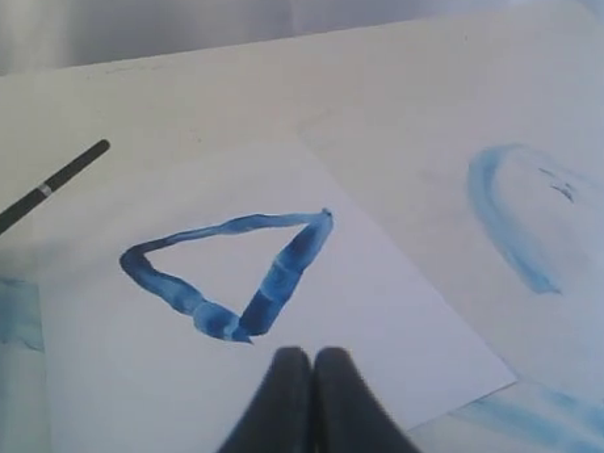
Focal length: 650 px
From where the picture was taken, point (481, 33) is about 64.1 centimeters away.
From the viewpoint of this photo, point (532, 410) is 29.1 centimeters away.
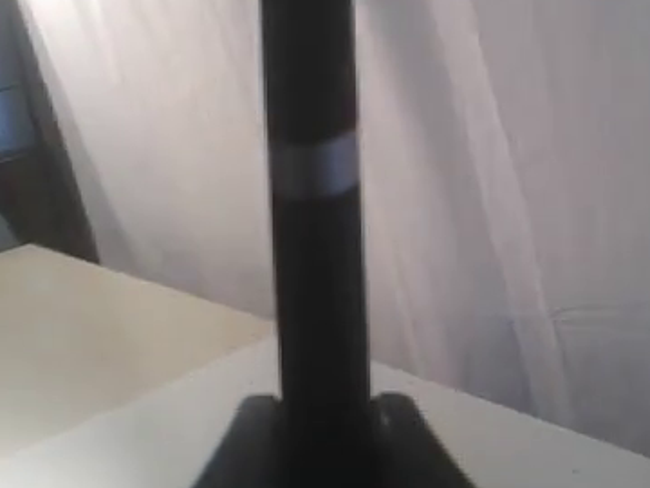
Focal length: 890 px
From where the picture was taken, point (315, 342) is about 10.0 centimeters away.
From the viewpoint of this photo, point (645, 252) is 85.0 centimeters away.
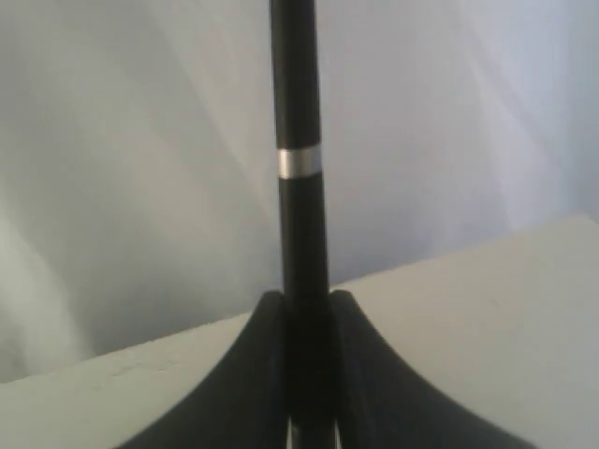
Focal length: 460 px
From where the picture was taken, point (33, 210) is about 48.2 centimeters away.
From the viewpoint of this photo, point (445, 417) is 6.5 centimeters away.
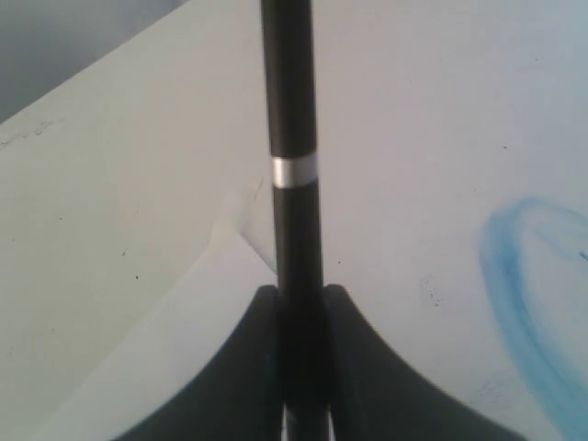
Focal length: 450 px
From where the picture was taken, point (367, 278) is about 25.7 centimeters away.
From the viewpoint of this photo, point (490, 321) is 22.8 centimeters away.
